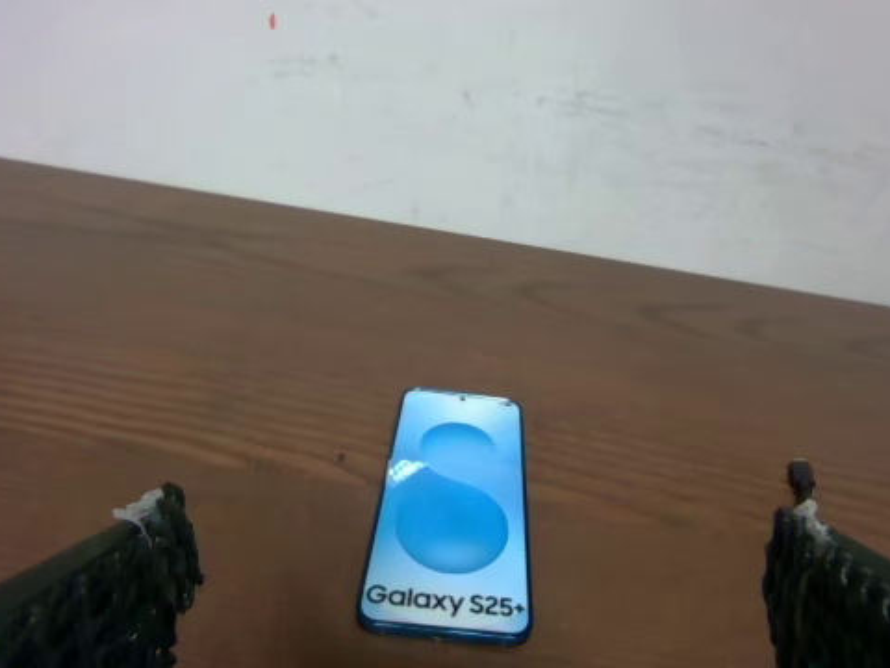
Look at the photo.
Query: How far should the fingers shift up or down, in the wrist frame, to be in line with the phone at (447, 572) in centimetres? Digits only. Count down as positive.
Result: +14.2
Query: Is the phone left or right of the gripper, and by how much in centimetres? Digits only. Use signs: + is right.
Result: -1.7
Query: how much further does the gripper need to advance to be level with the phone
In centimetres, please. Digits only.
Result: 12.4
